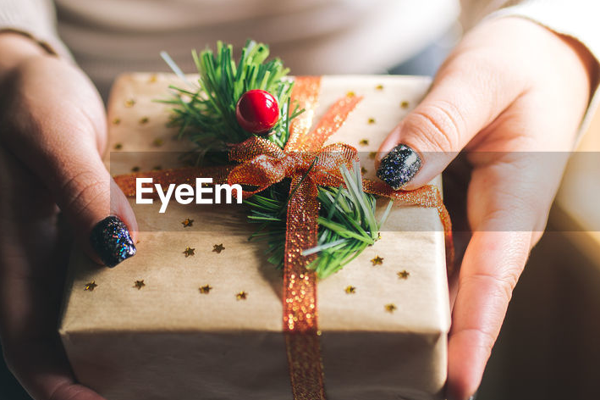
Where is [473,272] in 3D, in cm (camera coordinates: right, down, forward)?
(10, 4, 45)

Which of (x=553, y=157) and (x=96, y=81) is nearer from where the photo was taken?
(x=553, y=157)

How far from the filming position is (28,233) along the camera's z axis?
50 cm

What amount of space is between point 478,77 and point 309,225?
15 cm

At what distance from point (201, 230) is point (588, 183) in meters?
0.80

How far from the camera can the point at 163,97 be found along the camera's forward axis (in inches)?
22.0

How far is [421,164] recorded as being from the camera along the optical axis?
17.8 inches

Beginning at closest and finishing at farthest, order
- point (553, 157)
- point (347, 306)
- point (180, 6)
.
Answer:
1. point (347, 306)
2. point (553, 157)
3. point (180, 6)

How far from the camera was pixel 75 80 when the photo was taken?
1.72 feet

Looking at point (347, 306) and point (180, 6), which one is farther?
point (180, 6)

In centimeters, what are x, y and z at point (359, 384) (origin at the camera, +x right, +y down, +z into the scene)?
(3, 11, 44)

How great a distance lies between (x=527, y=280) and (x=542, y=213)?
0.18 m

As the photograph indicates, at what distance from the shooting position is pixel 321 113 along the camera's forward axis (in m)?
0.52

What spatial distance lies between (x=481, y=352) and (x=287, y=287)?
0.12 meters

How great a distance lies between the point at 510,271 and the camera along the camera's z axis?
1.51 ft

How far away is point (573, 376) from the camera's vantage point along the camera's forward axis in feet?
3.53

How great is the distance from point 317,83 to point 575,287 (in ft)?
2.17

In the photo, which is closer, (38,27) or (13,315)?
(13,315)

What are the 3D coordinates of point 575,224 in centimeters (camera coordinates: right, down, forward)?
(40, 3, 108)

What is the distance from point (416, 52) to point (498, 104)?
288 millimetres

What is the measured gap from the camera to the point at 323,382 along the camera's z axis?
0.44 meters

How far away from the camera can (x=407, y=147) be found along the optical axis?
17.7 inches

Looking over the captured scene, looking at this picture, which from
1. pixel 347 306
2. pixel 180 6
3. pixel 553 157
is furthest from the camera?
pixel 180 6
